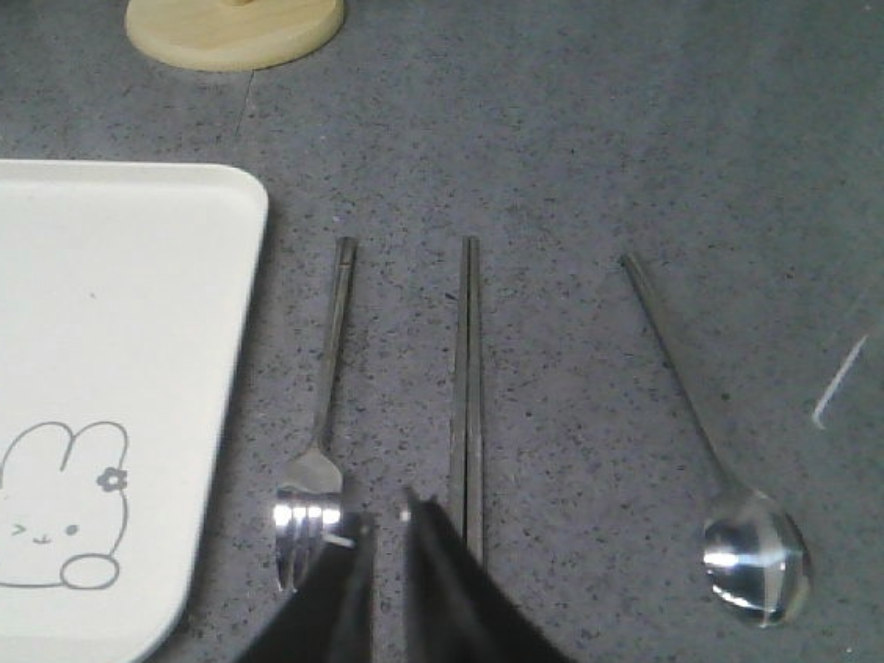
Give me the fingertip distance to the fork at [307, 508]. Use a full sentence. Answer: The gap between the jaw tips and the fork at [307, 508] is about 17.8 cm.
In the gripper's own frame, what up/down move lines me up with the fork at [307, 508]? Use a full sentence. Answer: The up/down move of the end effector in its own frame that lines it up with the fork at [307, 508] is 8.5 cm down.
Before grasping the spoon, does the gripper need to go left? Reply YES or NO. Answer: NO.
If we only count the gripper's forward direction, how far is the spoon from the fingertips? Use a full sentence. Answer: The forward distance from the fingertips along the gripper's pointing direction to the spoon is 13.5 cm.
